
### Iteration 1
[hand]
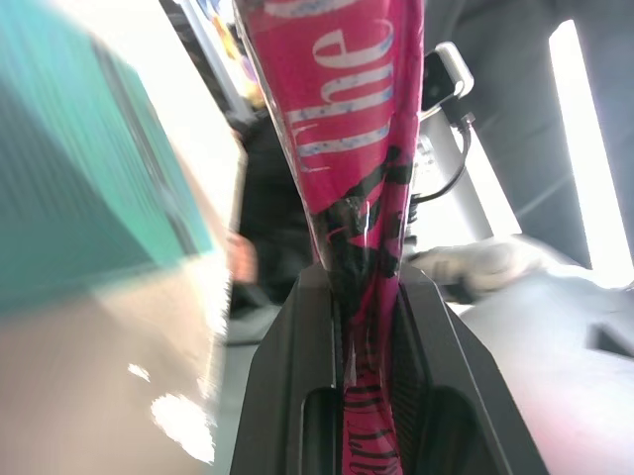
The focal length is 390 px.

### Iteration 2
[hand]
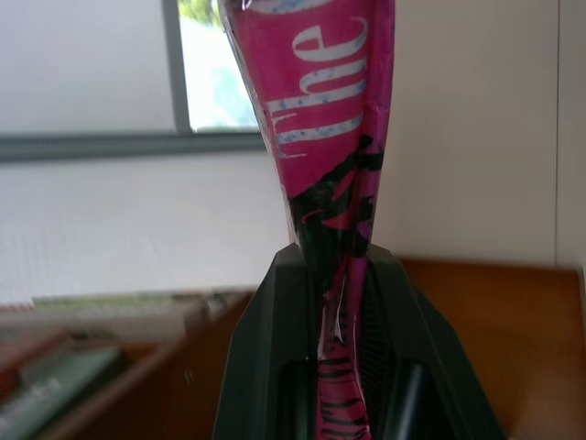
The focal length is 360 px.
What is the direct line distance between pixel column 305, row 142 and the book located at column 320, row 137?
roughly 0.1 inches
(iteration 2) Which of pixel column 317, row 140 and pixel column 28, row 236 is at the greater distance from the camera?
pixel column 28, row 236
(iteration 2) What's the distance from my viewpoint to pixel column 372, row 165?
roughly 2.7 inches
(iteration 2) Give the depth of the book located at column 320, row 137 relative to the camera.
roughly 2.5 inches
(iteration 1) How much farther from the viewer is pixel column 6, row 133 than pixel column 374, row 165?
roughly 3.6 inches
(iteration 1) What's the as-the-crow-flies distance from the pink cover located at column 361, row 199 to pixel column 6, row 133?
roughly 6.4 inches
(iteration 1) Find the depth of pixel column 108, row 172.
roughly 8.6 inches
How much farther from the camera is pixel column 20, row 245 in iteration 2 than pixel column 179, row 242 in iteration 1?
14.5 inches
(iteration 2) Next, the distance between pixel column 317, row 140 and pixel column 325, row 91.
roughly 0.3 inches
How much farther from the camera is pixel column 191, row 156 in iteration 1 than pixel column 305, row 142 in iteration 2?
12.3 inches
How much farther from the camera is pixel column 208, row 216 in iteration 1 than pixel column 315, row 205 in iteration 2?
11.5 inches
